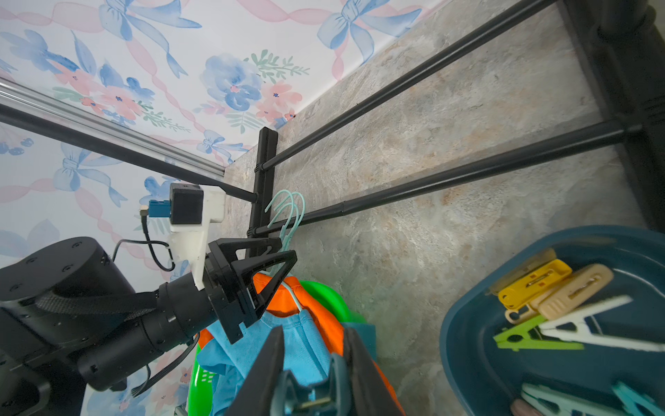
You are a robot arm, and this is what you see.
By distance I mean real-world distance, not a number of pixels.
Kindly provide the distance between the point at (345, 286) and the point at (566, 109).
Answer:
318 mm.
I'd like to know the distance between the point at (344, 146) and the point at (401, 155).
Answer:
124 mm.
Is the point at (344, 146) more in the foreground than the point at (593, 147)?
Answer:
Nope.
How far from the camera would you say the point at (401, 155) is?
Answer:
349 mm.
